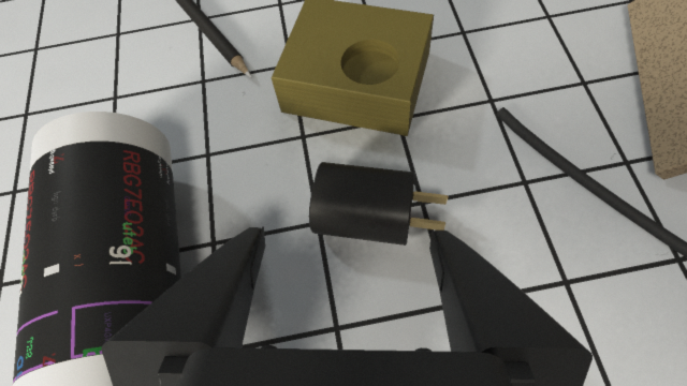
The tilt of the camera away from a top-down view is 28°.
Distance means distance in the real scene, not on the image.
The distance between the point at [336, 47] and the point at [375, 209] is 0.090 meters.
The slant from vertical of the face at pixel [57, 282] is 84°.
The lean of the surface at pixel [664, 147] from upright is 39°.
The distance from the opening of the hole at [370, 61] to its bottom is 0.008 meters.
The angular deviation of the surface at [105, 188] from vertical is 63°.
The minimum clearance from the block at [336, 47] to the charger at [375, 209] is 0.031 meters.
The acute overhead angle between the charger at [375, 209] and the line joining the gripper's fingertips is 9°.
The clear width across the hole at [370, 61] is 0.029 meters.
